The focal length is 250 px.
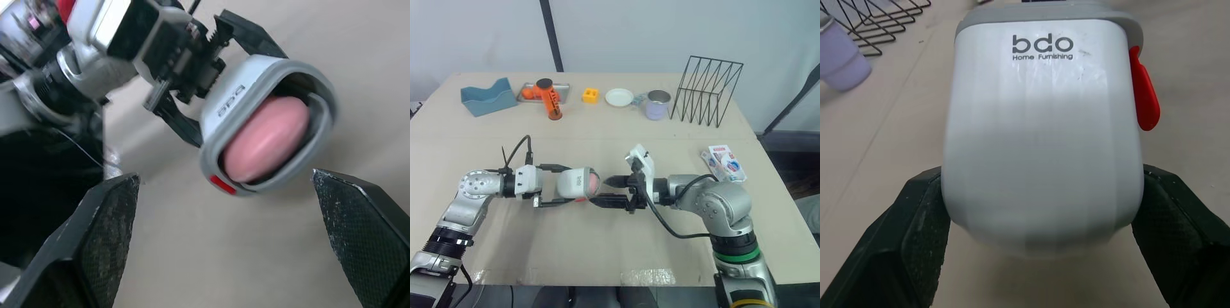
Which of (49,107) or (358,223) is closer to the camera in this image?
(358,223)

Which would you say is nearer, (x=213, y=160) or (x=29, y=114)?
(x=213, y=160)

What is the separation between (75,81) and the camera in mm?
261

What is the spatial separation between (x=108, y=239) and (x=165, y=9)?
0.165m

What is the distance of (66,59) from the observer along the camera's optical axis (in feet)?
0.843

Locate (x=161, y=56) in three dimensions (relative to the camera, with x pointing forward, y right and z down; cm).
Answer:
(18.5, -3.3, -7.3)

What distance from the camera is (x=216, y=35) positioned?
0.197m

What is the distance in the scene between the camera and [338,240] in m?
0.081

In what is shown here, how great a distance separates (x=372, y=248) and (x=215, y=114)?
0.099 m

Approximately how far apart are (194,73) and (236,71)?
0.056 metres

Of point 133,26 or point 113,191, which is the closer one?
point 113,191

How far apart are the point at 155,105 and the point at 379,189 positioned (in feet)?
0.531

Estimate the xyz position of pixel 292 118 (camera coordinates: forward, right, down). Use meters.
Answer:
(0.113, 0.039, -0.016)

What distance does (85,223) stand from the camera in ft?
0.200

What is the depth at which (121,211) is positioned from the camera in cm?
7.8

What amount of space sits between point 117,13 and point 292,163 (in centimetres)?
12.8

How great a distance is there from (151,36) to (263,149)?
12.1 centimetres

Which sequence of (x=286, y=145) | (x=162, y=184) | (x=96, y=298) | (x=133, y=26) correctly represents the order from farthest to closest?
1. (x=162, y=184)
2. (x=133, y=26)
3. (x=286, y=145)
4. (x=96, y=298)

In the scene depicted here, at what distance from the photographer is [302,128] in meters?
0.114

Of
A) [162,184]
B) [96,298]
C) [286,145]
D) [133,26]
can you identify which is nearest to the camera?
[96,298]

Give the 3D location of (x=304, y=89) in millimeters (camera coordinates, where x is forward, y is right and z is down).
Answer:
(134, 53, -35)

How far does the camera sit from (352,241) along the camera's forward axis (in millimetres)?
74

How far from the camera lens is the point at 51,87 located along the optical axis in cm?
26.7
